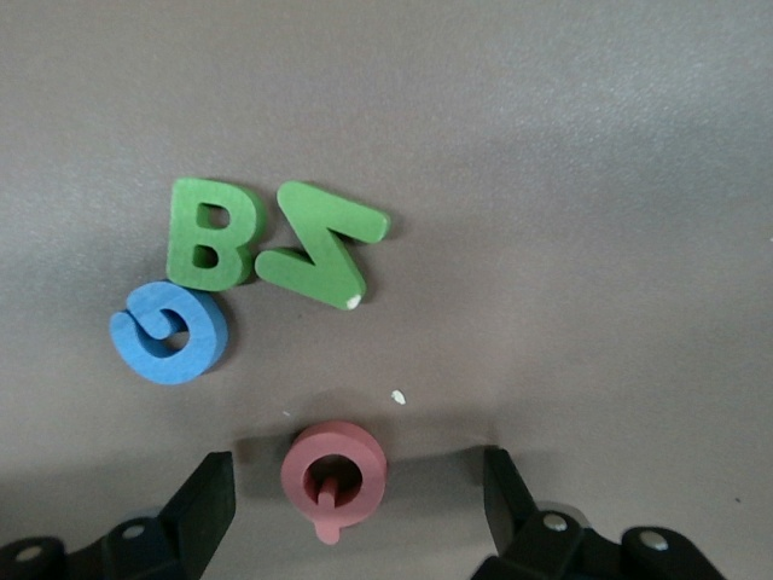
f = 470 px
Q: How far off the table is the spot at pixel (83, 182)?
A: Around 0 millimeters
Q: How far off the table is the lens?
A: Around 136 millimeters
